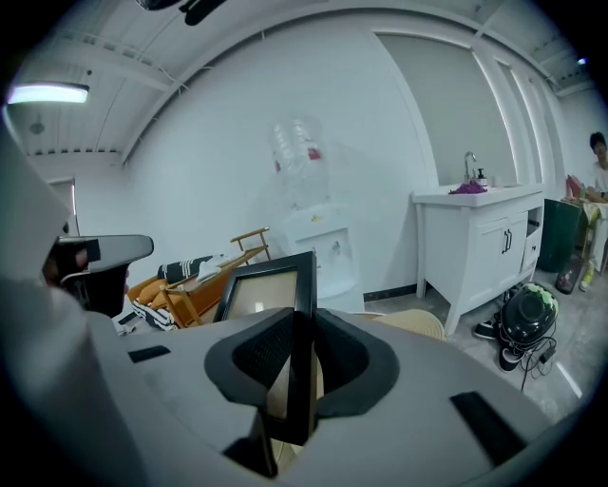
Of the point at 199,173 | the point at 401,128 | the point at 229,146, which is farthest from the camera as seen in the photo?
the point at 199,173

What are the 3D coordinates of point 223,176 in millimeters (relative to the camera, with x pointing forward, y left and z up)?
(1082, 697, 546)

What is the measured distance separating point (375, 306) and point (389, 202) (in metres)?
0.791

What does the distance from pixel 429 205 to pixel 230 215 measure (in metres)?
1.473

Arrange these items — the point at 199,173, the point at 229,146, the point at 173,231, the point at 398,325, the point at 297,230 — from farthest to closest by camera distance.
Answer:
the point at 173,231 → the point at 199,173 → the point at 229,146 → the point at 297,230 → the point at 398,325

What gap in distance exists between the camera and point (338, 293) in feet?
2.160

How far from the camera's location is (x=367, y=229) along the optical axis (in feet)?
3.081

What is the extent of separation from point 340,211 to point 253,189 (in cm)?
77.2

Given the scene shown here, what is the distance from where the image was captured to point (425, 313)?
0.279m

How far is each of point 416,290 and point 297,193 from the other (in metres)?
1.172

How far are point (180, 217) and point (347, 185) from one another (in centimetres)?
175.9

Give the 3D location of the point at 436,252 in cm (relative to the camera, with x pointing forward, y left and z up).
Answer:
(68.8, -80.0, -7.8)

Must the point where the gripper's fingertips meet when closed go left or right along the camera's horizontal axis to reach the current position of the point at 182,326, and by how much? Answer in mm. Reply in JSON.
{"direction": "left", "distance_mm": 651}

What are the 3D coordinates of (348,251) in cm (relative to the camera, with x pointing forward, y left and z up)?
(64.2, -20.0, -5.4)

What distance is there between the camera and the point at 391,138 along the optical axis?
2.454ft

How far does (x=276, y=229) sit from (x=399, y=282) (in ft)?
3.440

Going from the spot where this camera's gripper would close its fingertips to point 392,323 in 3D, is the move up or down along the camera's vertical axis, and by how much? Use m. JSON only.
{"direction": "down", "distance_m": 0.157}

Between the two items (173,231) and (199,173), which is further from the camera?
(173,231)

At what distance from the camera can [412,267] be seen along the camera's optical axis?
924 millimetres

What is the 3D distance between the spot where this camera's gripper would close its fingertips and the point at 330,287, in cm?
61.8

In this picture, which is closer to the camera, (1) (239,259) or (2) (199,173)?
(1) (239,259)

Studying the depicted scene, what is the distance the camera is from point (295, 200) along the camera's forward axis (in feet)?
2.187

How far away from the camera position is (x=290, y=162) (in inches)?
23.89

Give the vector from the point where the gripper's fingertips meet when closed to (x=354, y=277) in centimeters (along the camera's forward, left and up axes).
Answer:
(55.9, -25.2, -13.0)

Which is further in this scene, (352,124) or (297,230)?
(352,124)

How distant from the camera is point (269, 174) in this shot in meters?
0.999

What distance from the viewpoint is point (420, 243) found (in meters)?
0.837
